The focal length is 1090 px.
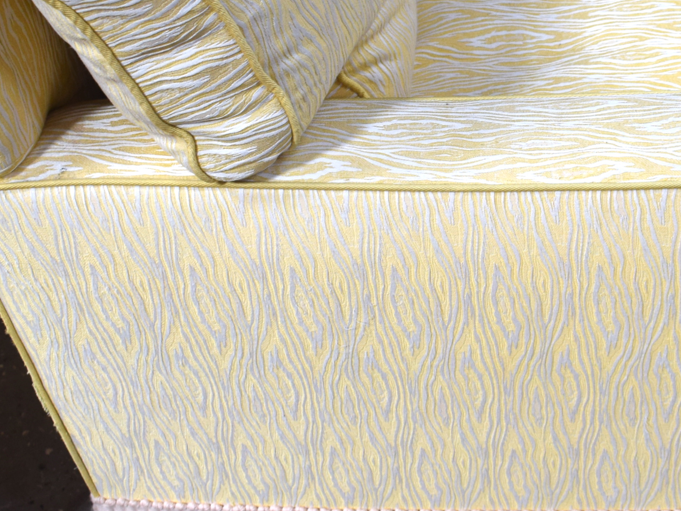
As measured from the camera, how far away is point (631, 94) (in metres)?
0.80

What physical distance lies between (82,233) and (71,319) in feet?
0.29

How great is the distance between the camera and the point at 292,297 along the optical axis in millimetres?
810

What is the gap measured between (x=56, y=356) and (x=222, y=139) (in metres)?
0.26

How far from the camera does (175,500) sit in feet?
3.27

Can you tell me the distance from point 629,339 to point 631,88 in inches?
11.1

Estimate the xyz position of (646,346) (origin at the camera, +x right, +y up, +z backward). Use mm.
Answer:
(226, -68, -798)

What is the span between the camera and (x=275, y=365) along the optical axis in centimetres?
86

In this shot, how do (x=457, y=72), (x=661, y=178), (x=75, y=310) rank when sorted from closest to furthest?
1. (x=661, y=178)
2. (x=75, y=310)
3. (x=457, y=72)

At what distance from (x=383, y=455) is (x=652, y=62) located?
434mm

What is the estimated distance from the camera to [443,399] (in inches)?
34.0

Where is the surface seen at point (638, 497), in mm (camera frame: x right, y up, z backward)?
(250, -203, -918)

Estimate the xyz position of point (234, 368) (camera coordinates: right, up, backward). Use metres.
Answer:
(-0.08, -0.09, -0.87)

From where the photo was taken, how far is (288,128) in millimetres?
741

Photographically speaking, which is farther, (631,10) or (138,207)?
(631,10)

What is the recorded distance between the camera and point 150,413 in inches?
36.2

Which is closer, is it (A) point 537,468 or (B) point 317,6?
(B) point 317,6

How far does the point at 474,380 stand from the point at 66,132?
35cm

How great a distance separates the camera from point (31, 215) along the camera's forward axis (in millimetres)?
803

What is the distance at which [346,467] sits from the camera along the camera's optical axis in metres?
0.93

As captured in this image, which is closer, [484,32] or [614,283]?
[614,283]

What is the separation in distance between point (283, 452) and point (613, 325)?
30 centimetres

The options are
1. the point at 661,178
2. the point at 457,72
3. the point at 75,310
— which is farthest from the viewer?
the point at 457,72
